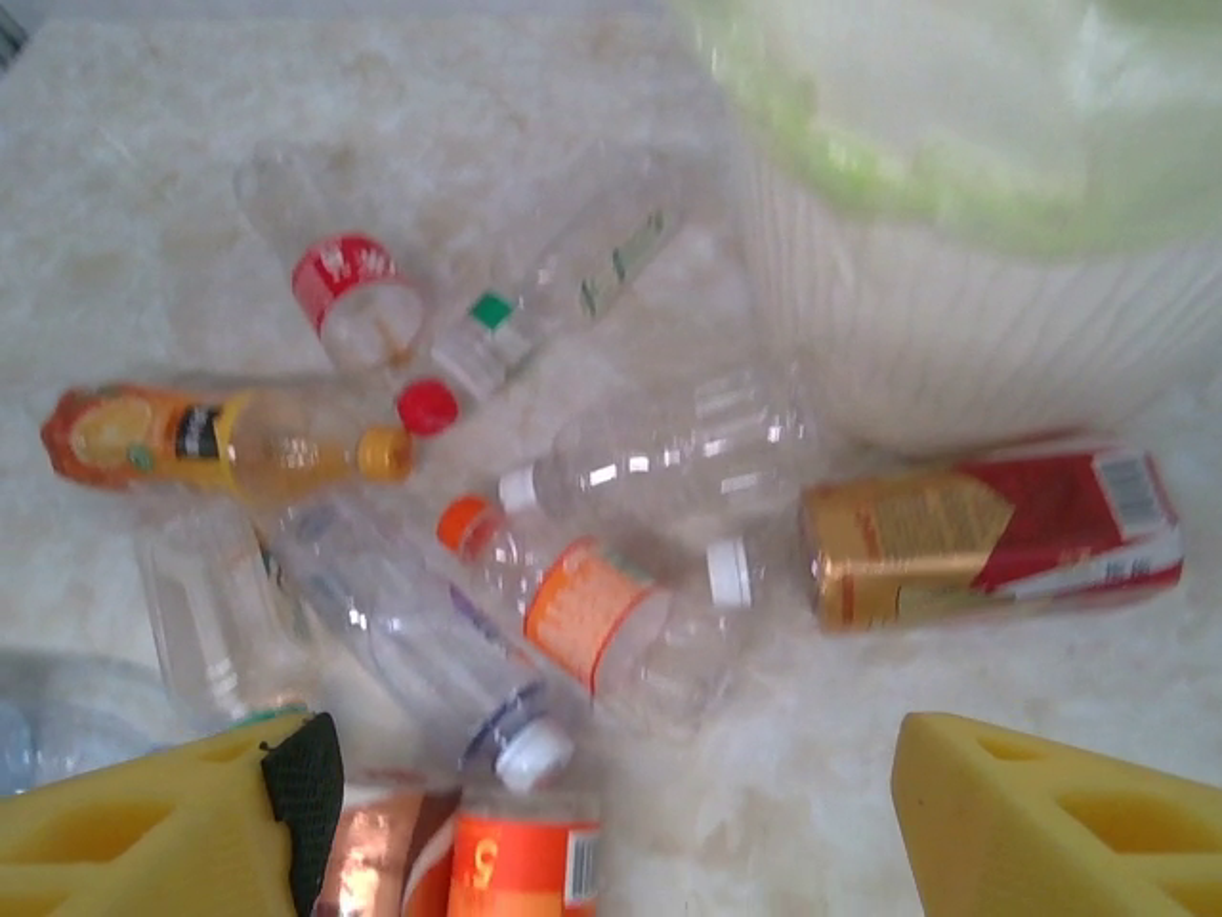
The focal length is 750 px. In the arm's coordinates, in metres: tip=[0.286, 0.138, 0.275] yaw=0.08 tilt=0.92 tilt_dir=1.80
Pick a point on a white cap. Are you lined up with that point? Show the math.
White cap: at (537, 755)
Spot straight below the gripper: (727, 810)
Offset right in the picture ≈ -0.074 m
Offset up in the picture ≈ 0.021 m
Picture right, in the arm's axes = (cos(yaw), sin(yaw)) = (cos(0.08), sin(0.08)) = (0.997, 0.080)
Picture up, in the arm's axes = (-sin(yaw), cos(yaw)) = (-0.080, 0.997)
Move = offset right × picture right + offset up × picture up = -0.074 × (0.997, 0.080) + 0.021 × (-0.080, 0.997) = (-0.075, 0.015) m
New position = tip + move = (0.286, 0.138) + (-0.075, 0.015) = (0.211, 0.153) m
Distance to move = √((-0.075)² + 0.015²) = 0.076 m
Lined up (within 0.02 m)? 0.076 ≥ 0.02, so no
